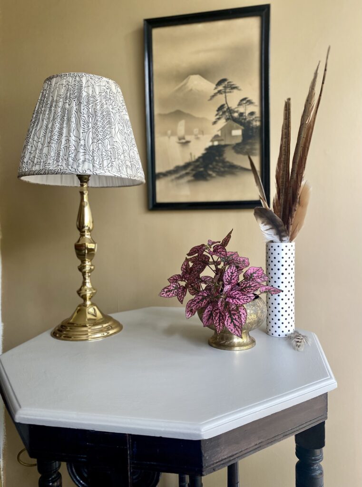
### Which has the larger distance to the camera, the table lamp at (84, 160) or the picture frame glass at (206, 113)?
The picture frame glass

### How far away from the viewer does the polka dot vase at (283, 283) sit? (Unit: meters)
Approximately 1.035 m

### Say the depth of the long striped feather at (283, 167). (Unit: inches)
Approximately 40.9 in

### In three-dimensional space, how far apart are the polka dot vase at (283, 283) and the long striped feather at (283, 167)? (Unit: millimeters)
Approximately 217 mm

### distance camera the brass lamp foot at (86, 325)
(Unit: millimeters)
Approximately 1051 mm

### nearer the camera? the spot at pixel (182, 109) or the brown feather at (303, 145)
The brown feather at (303, 145)

